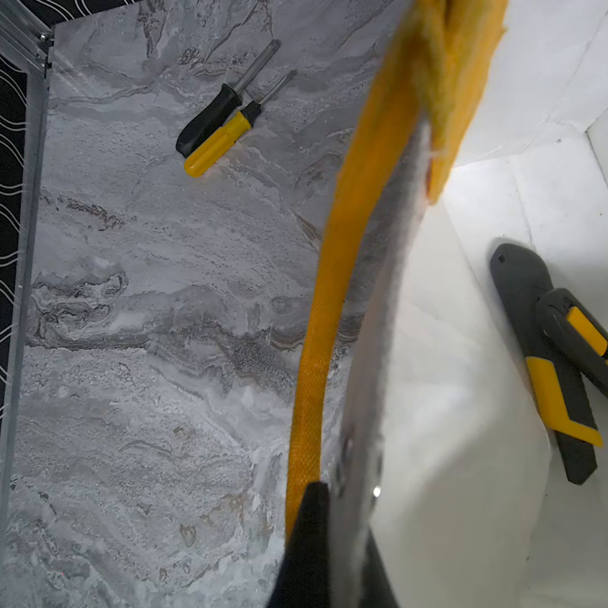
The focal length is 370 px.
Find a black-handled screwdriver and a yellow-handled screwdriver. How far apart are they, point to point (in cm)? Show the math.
Black-handled screwdriver: at (217, 110), depth ≈ 34.9 cm
Yellow-handled screwdriver: at (217, 145), depth ≈ 34.6 cm
Offset across the image ≈ 3.2 cm
Depth offset = 34.9 − 34.6 = 0.3 cm
Straight-line distance = √(offset across the image² + depth offset²) = √(3.2² + 0.3²) = 3.2 cm
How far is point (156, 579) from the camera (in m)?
0.29
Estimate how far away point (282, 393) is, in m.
0.30
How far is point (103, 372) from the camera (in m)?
0.34
